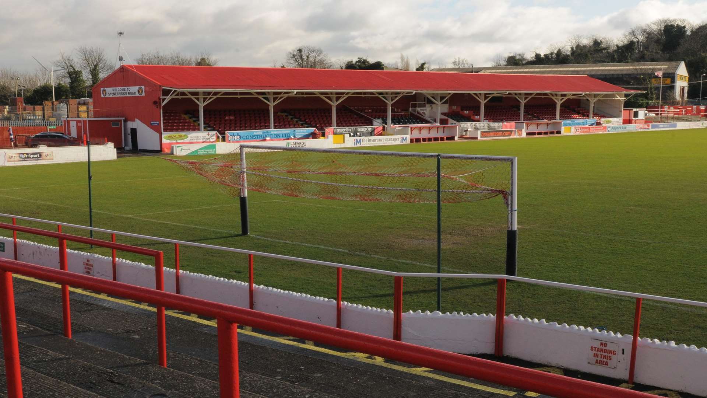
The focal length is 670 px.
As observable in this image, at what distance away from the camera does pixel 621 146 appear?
4119cm

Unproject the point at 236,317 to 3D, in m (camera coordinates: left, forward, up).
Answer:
(0.48, 2.75, -0.49)

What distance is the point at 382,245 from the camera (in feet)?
44.3

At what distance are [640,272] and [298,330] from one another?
379 inches

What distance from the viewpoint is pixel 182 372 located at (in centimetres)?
507

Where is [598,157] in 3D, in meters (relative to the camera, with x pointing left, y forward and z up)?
(-12.20, 33.28, 2.08)

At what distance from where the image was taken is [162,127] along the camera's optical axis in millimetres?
40406

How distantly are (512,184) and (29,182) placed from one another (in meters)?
20.0

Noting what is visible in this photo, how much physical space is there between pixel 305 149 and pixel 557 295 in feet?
18.6

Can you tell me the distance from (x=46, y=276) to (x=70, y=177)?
2430cm

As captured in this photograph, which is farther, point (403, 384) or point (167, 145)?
point (167, 145)

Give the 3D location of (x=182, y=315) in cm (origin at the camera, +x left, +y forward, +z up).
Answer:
(206, 806, -140)

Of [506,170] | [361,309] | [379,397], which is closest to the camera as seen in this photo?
[379,397]

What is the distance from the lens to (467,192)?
10367mm

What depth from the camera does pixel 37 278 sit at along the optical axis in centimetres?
342

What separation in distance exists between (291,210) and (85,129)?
86.5 ft

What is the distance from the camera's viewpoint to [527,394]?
5.74 metres

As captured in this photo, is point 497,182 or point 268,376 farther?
point 497,182

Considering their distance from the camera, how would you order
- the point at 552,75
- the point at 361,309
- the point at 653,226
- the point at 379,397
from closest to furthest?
the point at 379,397 → the point at 361,309 → the point at 653,226 → the point at 552,75

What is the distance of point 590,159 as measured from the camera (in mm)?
32031

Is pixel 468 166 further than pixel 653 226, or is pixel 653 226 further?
pixel 468 166

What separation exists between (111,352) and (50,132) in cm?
3687

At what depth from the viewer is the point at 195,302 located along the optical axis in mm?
2867
